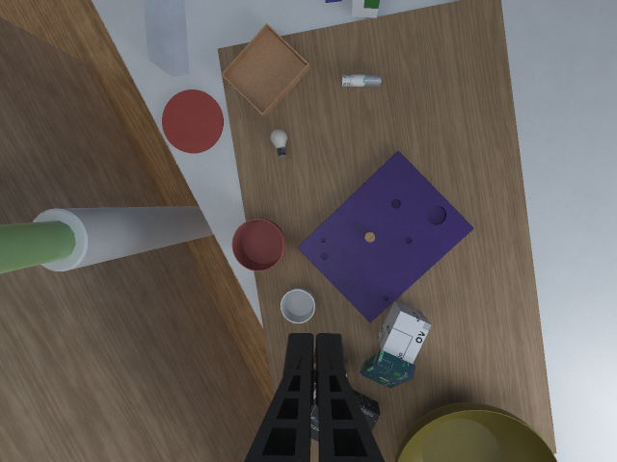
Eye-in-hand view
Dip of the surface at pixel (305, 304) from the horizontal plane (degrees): 0
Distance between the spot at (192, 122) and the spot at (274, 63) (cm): 13.8
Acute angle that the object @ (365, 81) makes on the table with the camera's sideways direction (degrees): 2
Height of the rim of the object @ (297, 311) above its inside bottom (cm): 2.3
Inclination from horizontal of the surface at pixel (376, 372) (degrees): 53
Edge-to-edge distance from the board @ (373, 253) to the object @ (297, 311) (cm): 3.0
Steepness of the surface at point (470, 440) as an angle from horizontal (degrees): 0
